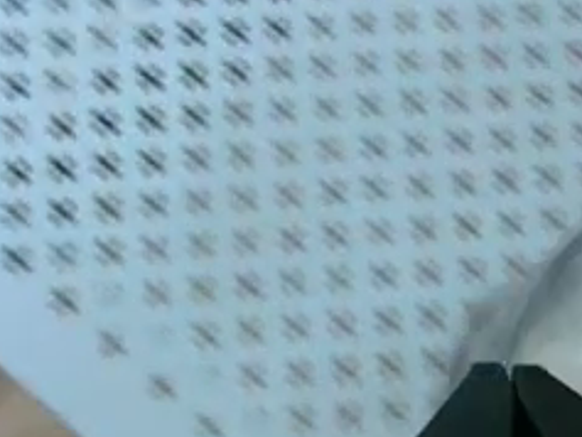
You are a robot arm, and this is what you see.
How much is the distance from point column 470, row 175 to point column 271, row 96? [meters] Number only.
0.06
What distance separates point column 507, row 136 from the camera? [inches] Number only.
8
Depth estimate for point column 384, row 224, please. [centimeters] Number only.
20
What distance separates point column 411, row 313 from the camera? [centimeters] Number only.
20
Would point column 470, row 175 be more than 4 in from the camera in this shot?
Yes
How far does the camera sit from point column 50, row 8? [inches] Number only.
9
